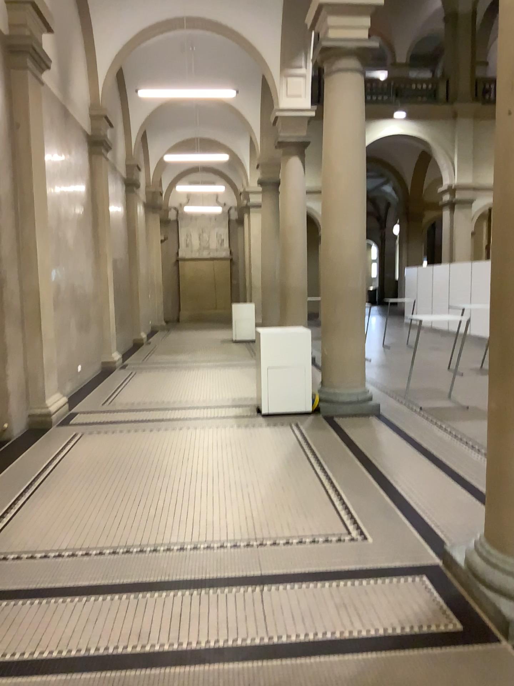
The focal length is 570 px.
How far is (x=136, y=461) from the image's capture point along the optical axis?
4.89 metres

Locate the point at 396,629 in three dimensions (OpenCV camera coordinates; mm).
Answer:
(621, 1300, 2523)

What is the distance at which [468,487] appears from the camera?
4.20 metres

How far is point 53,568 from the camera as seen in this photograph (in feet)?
10.4

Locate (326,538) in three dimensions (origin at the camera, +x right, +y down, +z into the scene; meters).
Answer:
(0.43, 1.22, 3.44)

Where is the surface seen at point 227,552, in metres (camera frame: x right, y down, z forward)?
(-0.16, 1.25, 3.29)

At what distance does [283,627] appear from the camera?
258 cm

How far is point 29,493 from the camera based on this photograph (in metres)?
4.22

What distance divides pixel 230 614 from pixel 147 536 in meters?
1.00

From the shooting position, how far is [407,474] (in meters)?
4.46

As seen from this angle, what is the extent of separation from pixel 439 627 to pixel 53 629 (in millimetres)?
1732

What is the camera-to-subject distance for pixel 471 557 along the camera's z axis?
2834 mm

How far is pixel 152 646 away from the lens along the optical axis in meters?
2.46

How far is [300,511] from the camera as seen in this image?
3.83 meters

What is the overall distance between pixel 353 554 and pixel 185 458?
210 centimetres
